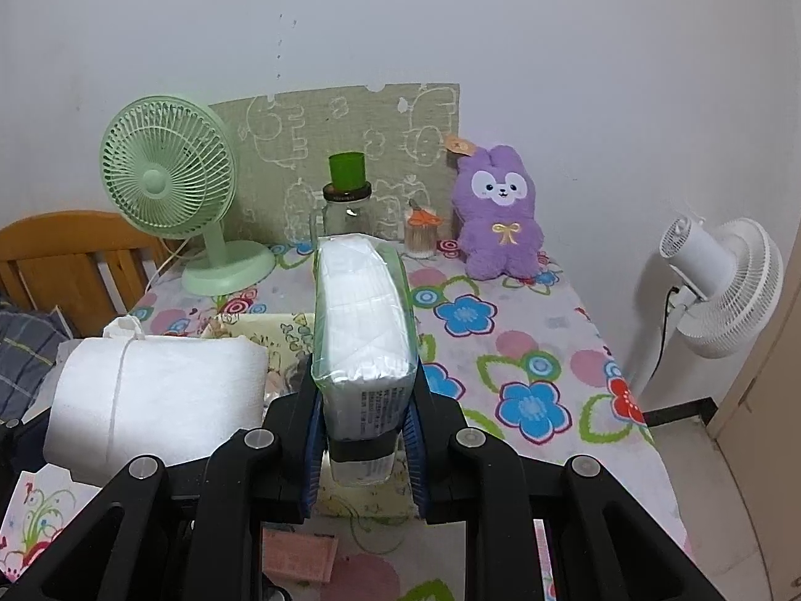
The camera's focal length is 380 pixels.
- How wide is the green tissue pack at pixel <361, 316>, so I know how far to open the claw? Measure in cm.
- Roughly 2.4 centimeters.
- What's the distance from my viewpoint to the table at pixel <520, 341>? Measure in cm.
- Roughly 43.2 centimeters.
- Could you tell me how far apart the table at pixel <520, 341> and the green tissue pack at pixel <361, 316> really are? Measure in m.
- Roughly 0.399 meters.
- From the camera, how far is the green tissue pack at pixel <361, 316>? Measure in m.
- Roughly 0.091 meters.
